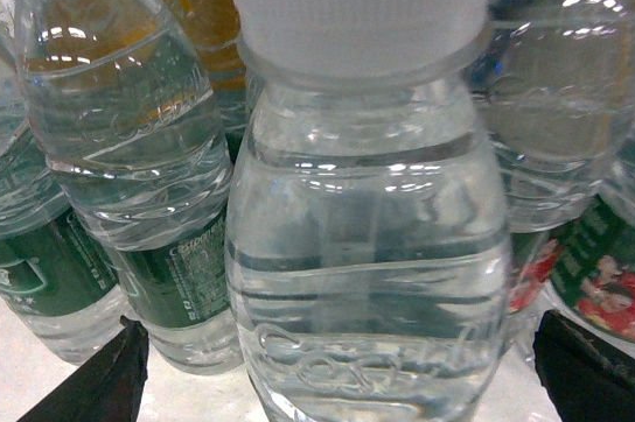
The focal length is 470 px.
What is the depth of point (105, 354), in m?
0.086
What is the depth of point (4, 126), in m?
0.157
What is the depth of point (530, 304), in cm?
19.8
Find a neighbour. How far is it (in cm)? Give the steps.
Location: (124, 170)
Edge pixels: (57, 179), (219, 115)
Size in the image = sqrt((219 - 57)^2 + (179 - 115)^2) = 174 px
Actual size ≈ 5.7 cm
Distance from the camera = focal length * actual size / size in the image = 470 * 5.7 / 174 = 15.4 cm
